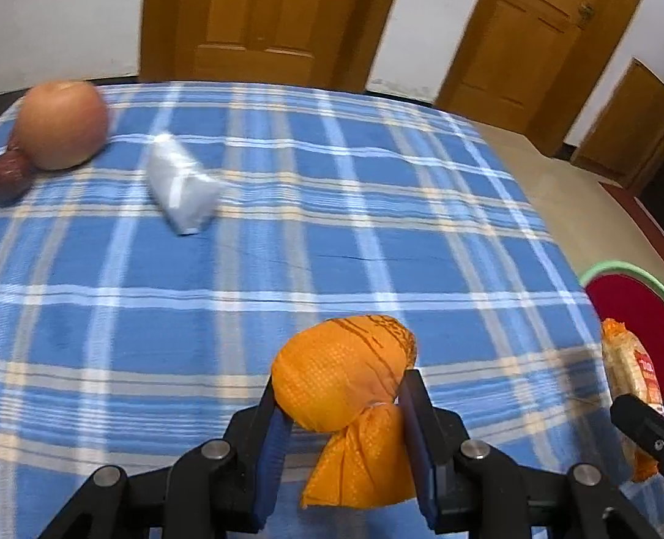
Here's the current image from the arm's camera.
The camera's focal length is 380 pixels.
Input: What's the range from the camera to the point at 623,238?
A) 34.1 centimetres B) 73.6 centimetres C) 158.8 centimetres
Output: C) 158.8 centimetres
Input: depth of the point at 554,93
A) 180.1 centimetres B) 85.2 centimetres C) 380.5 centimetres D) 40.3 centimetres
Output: A) 180.1 centimetres
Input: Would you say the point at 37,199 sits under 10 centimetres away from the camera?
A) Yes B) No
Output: B) No
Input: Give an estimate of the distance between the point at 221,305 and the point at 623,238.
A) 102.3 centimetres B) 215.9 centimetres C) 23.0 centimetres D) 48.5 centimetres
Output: B) 215.9 centimetres
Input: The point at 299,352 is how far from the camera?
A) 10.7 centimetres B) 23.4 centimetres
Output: A) 10.7 centimetres
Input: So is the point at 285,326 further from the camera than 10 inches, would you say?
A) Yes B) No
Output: B) No
